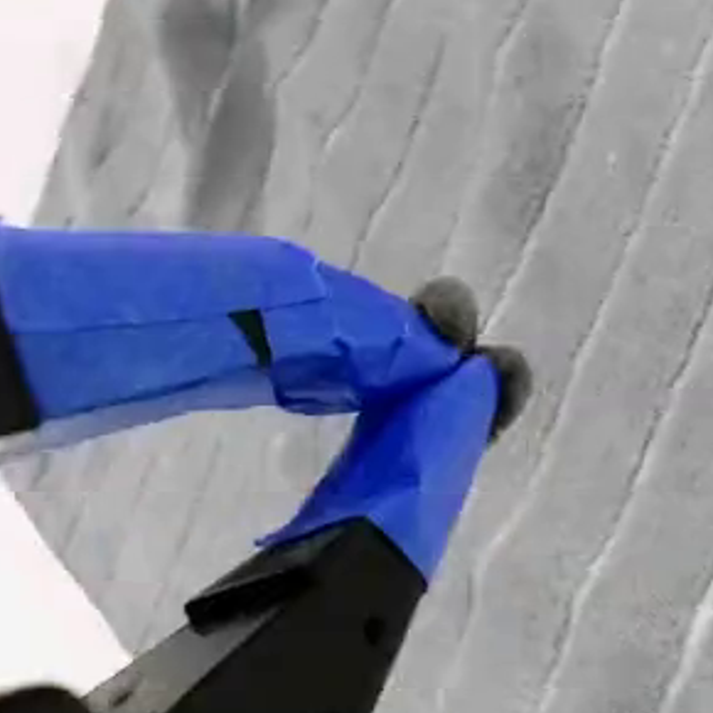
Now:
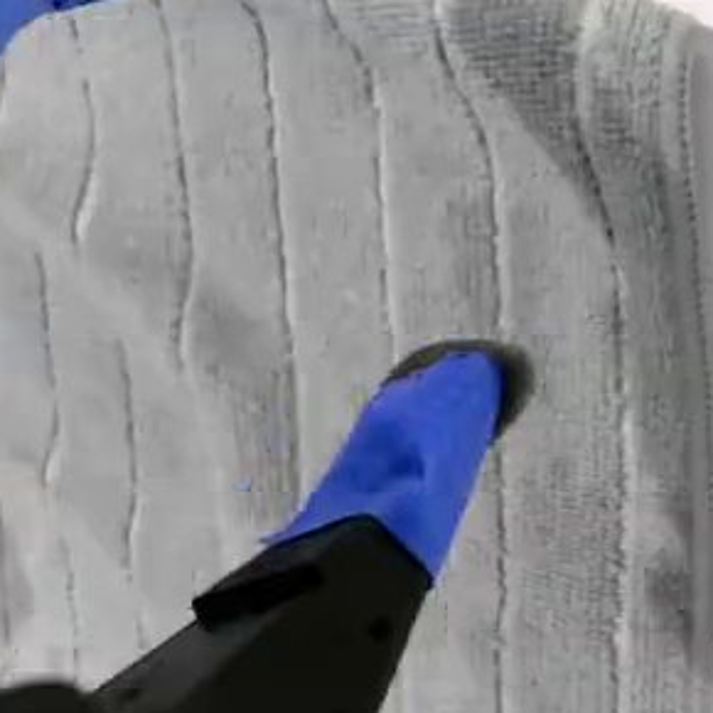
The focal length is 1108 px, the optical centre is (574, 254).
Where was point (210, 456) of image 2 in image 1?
[474, 177]
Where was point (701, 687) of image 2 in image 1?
out of view
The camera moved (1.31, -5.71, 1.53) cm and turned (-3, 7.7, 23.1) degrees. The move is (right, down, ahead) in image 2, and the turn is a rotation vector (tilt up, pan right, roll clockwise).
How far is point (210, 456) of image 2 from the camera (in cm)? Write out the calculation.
In image 1: (474, 177)
Lens distortion: small
Without the rotation = (474, 177) rotated by (3, -7.7, -23.1) degrees = (290, 194)
Disparity in y = 194 - 456 = -262 px
Pixels from centre = 194 - 254 = -60 px
Depth = (focal length * move down - pixels from centre * move ahead) / disparity = (1108 * (-5.71) - (-60) * 1.53) / (-262) = (-6326.68 - (-91.8)) / (-262) = -6234.88 / (-262) = 23.8 cm
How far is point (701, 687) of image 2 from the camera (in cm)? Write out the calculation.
In image 1: out of view, so can't triangulate
Depth by eye ~ 19.5 cm
